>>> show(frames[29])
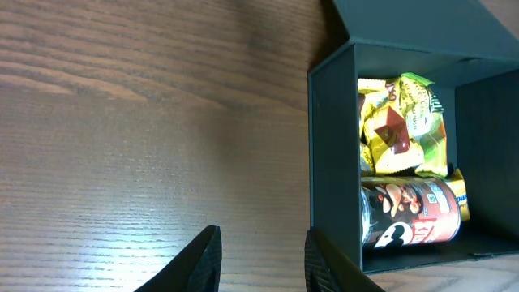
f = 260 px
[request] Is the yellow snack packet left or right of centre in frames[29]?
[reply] right
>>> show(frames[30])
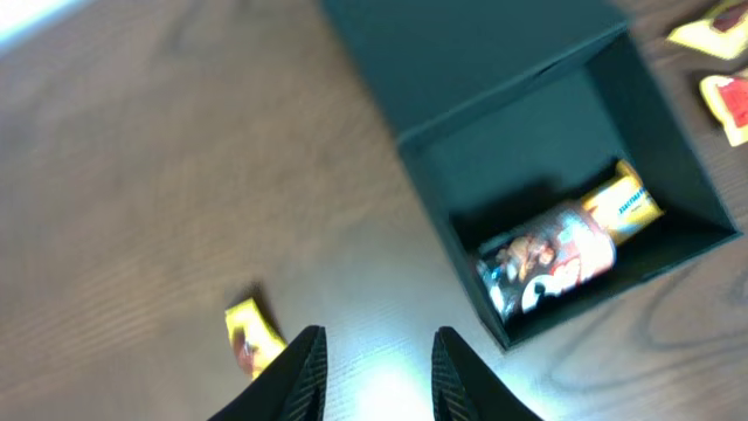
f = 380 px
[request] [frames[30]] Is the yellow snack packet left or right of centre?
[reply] right
